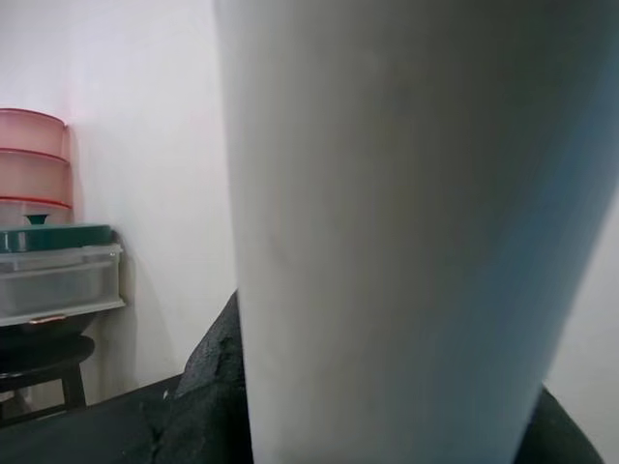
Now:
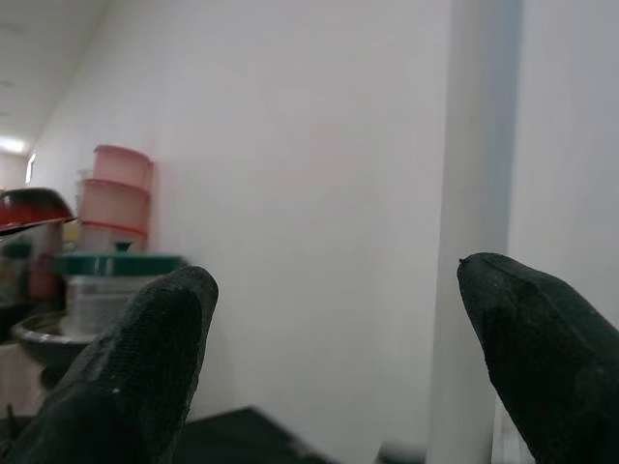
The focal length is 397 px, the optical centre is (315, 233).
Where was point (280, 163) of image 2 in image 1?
[200, 114]
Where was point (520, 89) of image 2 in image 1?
hidden
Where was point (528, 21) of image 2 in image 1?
out of view
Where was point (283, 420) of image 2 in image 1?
hidden
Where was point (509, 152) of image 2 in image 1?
hidden
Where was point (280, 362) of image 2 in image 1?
hidden
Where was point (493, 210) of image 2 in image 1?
hidden
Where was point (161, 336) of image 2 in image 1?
on the gripper
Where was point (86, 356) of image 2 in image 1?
on the gripper
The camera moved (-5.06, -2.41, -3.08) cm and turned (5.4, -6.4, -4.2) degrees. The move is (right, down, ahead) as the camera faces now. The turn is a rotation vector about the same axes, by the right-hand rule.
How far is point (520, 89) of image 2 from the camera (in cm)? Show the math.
Same point in image 1: hidden, so can't triangulate
Estimated depth ≈ 49.7 cm
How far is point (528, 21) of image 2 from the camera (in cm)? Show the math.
Same point in image 1: out of view, so can't triangulate
Estimated depth ≈ 49.9 cm
